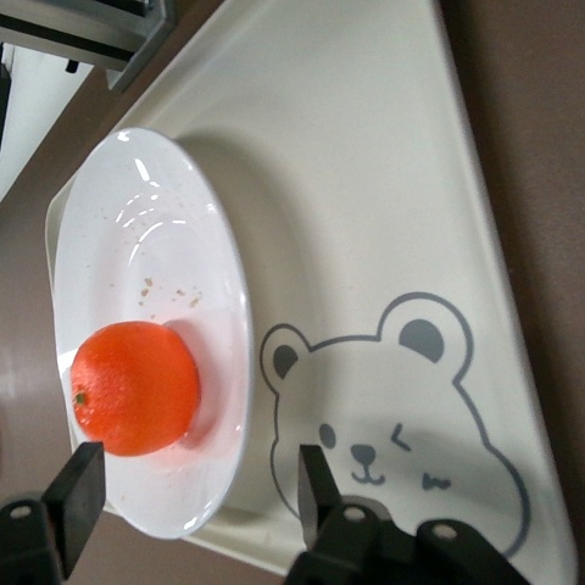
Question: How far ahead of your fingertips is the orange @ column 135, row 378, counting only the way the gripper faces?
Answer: 7.8 centimeters

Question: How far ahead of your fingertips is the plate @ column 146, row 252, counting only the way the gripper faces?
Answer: 16.5 centimeters

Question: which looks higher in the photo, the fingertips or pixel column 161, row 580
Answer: the fingertips

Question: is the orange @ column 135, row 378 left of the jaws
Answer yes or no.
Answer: yes

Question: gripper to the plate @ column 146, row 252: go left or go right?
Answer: left

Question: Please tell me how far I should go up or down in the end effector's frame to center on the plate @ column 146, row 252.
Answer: up by 6.9 centimeters

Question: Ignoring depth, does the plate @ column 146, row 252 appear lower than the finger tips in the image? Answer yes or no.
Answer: no

